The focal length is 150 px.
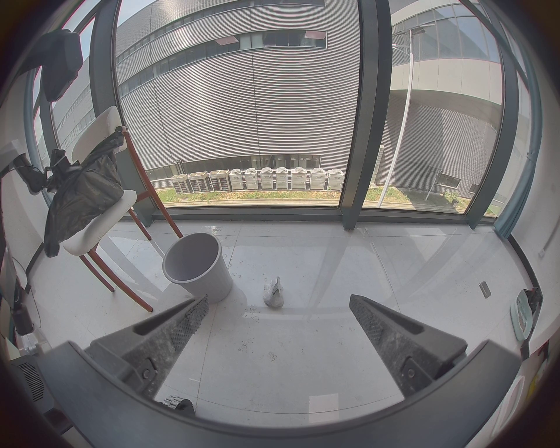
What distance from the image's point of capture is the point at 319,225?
92.9cm

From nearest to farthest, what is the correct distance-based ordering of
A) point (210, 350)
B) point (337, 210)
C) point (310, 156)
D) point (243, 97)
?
point (210, 350), point (243, 97), point (310, 156), point (337, 210)

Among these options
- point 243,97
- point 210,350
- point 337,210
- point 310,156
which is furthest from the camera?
point 337,210

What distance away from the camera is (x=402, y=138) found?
25.17 inches

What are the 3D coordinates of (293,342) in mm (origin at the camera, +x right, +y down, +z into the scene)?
(48, 424, 458)

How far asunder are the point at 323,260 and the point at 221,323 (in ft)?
1.779

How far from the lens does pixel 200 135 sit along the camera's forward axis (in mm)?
716

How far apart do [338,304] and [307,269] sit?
0.212m

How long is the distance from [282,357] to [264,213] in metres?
0.761

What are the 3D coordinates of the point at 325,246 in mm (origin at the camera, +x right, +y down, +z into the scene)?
(248, 120, 797)

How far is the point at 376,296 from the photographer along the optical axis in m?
0.562

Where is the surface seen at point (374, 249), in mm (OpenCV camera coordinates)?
(534, 142, 762)

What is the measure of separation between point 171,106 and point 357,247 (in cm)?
130.8

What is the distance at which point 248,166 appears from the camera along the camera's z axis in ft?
2.741

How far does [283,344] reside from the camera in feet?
1.494

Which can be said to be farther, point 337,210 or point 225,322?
point 337,210

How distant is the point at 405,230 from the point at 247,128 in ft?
3.864

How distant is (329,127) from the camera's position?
2.216 feet

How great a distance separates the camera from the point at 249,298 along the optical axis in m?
0.591

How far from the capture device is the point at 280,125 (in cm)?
68.5

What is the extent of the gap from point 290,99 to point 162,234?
3.727 ft

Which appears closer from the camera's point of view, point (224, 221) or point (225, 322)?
point (225, 322)

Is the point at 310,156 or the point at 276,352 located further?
the point at 310,156
